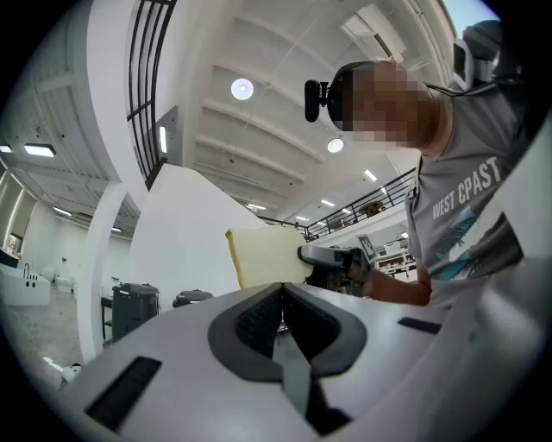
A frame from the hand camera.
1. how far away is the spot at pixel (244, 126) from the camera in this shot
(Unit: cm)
415.3 cm
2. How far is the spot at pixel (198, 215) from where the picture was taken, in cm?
242.3 cm
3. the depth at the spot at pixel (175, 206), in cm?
220.7 cm
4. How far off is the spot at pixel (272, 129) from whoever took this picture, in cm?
426.5 cm
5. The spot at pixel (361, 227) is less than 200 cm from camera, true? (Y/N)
N
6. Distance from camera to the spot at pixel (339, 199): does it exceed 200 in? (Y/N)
Y
